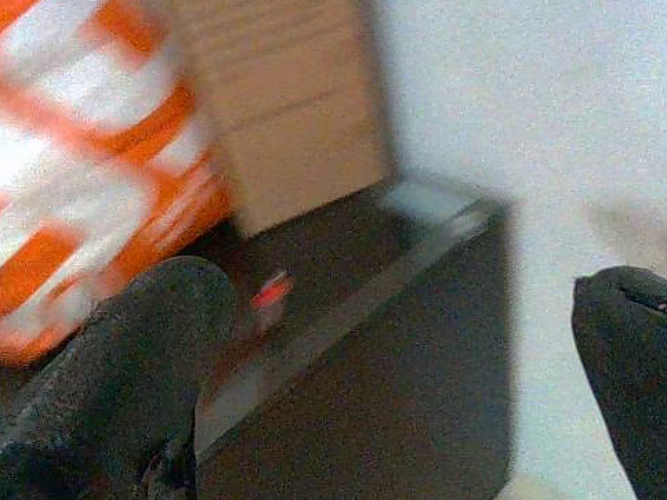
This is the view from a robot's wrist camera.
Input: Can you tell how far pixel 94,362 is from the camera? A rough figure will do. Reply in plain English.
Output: In camera coordinates, pixel 94,362 has a depth of 7 centimetres.
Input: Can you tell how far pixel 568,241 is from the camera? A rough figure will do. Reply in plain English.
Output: In camera coordinates, pixel 568,241 has a depth of 57 centimetres.
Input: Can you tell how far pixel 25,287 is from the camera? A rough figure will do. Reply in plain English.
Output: In camera coordinates, pixel 25,287 has a depth of 49 centimetres.
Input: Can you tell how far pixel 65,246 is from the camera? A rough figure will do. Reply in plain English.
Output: In camera coordinates, pixel 65,246 has a depth of 50 centimetres.
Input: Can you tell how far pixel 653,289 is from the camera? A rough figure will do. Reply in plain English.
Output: In camera coordinates, pixel 653,289 has a depth of 8 centimetres.
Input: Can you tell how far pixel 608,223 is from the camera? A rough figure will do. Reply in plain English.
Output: In camera coordinates, pixel 608,223 has a depth of 53 centimetres.
